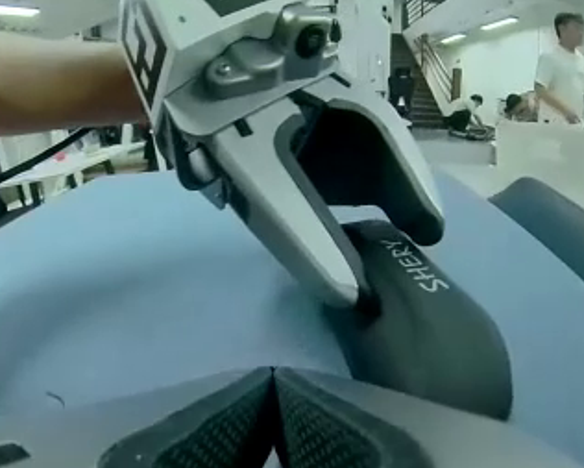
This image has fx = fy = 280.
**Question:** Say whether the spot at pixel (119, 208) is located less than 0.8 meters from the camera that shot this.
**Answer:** Yes

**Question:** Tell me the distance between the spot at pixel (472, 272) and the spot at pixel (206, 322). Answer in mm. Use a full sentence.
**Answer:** The direct distance between the spot at pixel (472, 272) and the spot at pixel (206, 322) works out to 223 millimeters.

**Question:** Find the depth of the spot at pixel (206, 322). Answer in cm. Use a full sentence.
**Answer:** In camera coordinates, the spot at pixel (206, 322) has a depth of 18.6 centimeters.

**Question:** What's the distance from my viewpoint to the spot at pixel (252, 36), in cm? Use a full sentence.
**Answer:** In camera coordinates, the spot at pixel (252, 36) has a depth of 11.4 centimeters.

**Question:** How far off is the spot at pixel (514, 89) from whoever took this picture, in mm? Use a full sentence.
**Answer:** The distance between the lens and the spot at pixel (514, 89) is 3438 millimeters.

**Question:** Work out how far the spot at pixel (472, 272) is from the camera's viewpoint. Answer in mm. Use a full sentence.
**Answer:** Along the camera's viewing axis, the spot at pixel (472, 272) is 221 millimeters out.

